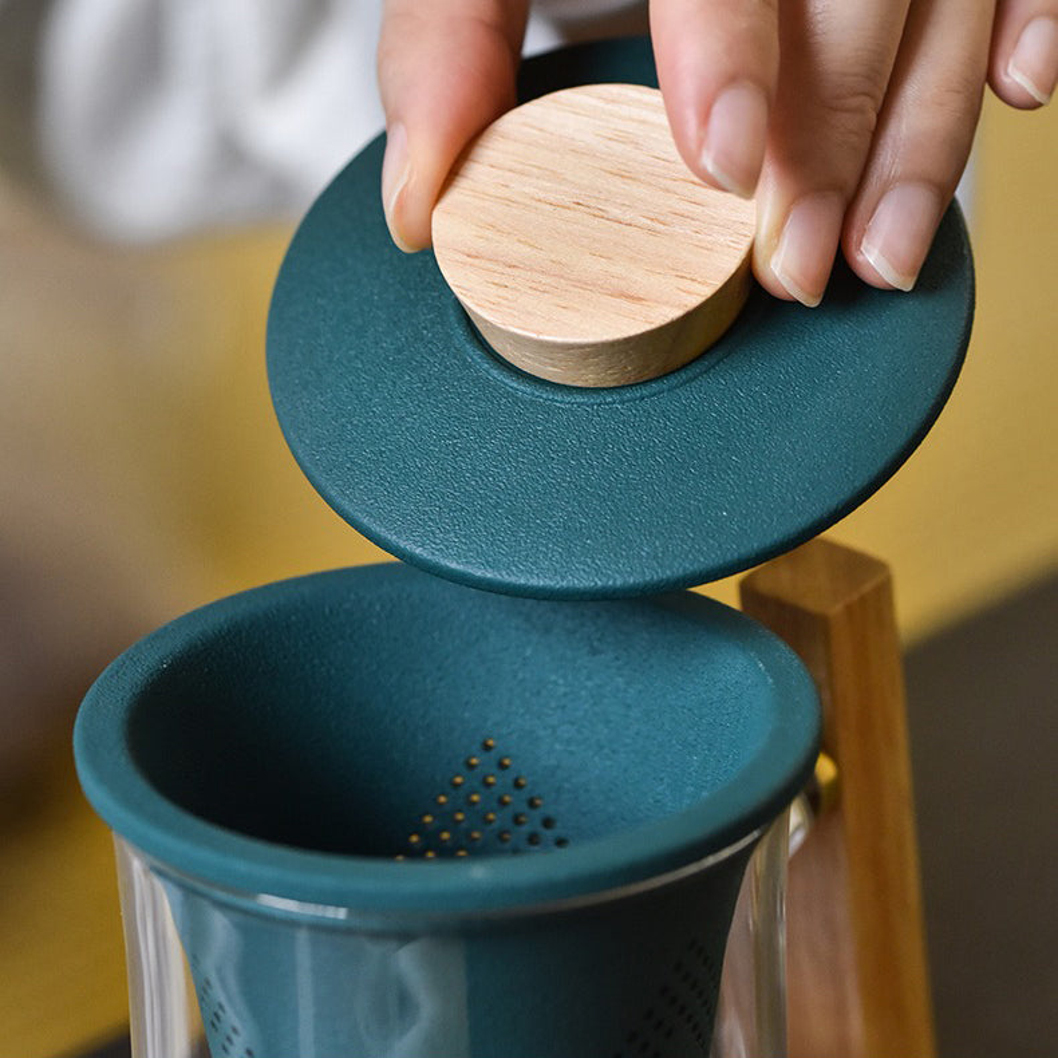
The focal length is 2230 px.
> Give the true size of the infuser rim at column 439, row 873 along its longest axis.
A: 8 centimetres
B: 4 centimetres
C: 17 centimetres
A
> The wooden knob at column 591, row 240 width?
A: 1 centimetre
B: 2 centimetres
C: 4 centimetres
C
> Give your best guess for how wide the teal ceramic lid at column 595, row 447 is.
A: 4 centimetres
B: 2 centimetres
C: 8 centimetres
C
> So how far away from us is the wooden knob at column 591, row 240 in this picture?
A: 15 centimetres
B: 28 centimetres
B
